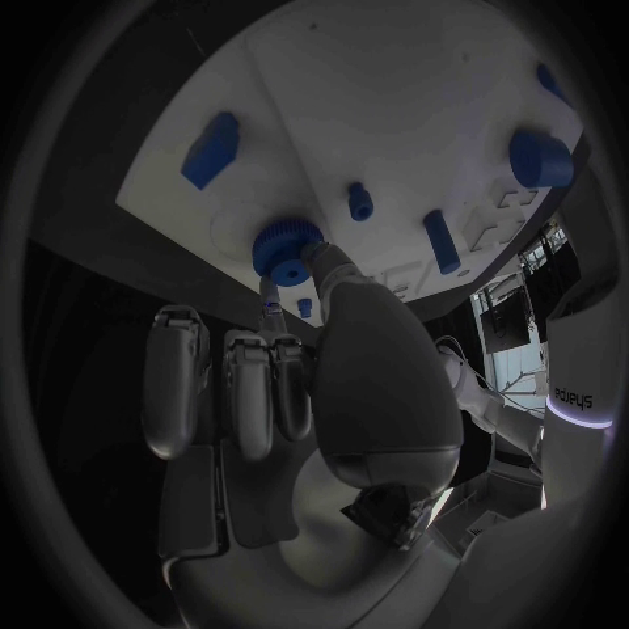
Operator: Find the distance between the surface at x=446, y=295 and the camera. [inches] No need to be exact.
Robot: About 14 inches
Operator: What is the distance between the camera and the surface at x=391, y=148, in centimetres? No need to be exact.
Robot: About 7 centimetres
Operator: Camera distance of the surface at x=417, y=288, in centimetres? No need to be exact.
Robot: About 28 centimetres
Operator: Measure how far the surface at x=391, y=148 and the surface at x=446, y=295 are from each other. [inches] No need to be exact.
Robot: About 17 inches
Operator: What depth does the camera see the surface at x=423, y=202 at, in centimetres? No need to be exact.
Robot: About 10 centimetres
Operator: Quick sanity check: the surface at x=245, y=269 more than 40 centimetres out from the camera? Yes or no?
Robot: No
